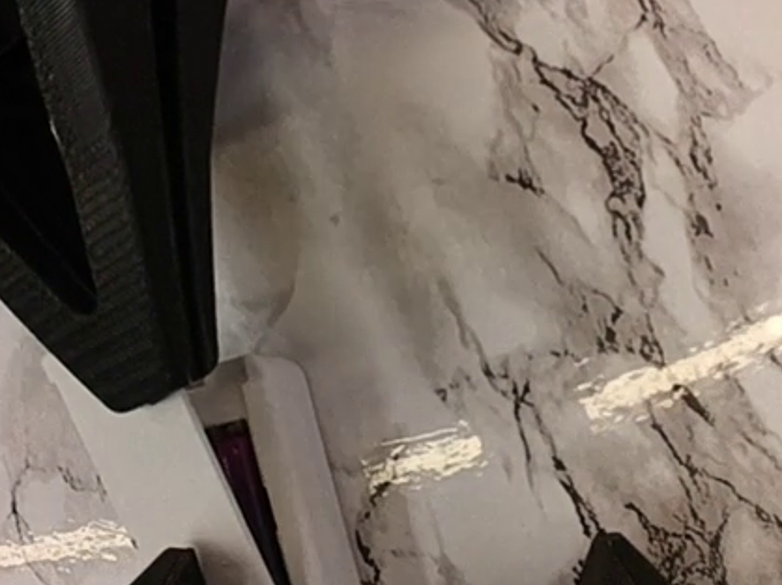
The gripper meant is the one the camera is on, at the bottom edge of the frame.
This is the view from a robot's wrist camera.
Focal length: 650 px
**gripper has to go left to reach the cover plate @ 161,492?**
yes

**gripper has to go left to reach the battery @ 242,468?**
yes

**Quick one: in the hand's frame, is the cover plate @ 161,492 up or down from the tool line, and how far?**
up 0.5 inches

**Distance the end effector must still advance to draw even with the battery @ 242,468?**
0.6 inches

